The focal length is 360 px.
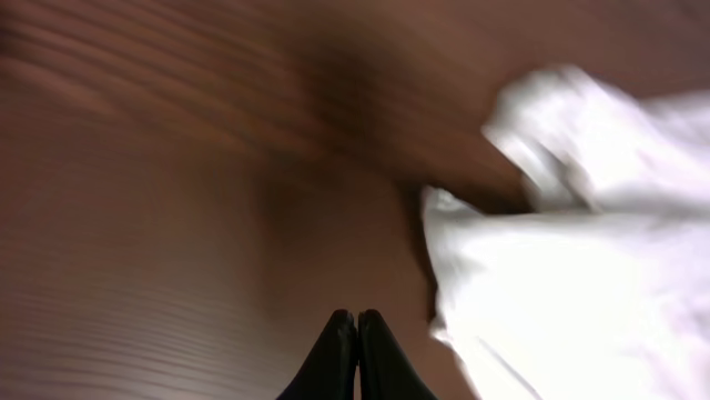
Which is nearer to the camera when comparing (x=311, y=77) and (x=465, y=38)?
(x=311, y=77)

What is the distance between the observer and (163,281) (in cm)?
18.6

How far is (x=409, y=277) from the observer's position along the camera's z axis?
0.220m

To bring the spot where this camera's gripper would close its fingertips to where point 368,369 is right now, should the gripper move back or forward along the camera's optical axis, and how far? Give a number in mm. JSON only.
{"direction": "back", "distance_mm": 29}

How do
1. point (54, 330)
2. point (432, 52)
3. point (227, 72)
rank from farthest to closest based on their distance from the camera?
point (432, 52), point (227, 72), point (54, 330)

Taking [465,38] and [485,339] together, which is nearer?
[485,339]

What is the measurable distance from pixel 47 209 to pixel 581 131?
0.344 m

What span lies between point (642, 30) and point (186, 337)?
16.49 inches

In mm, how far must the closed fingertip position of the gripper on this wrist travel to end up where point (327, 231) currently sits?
119

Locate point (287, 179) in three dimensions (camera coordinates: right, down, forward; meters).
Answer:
(-0.041, -0.012, 0.211)

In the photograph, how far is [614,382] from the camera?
240 mm

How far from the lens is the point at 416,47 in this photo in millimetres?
249

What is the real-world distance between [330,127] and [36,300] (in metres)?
0.174

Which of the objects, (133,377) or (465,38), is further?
(465,38)

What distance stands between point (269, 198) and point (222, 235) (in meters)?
0.032

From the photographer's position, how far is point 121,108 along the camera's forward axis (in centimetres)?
19.4

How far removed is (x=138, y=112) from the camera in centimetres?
19.6

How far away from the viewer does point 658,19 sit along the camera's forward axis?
12.47 inches

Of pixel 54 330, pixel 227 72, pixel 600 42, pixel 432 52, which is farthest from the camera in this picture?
pixel 600 42

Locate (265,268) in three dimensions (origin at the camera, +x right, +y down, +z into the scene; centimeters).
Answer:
(-5.1, 3.8, 20.0)

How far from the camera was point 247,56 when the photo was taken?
217 mm

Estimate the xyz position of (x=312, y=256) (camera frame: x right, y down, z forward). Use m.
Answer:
(-0.026, 0.032, 0.207)

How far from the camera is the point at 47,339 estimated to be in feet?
0.555

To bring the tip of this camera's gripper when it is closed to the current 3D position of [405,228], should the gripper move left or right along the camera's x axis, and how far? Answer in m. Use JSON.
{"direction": "right", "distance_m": 0.030}

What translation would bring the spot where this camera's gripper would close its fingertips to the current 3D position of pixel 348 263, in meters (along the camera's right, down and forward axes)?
(-0.004, 0.003, 0.116)

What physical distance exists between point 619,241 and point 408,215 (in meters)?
0.158

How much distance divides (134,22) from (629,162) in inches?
13.98
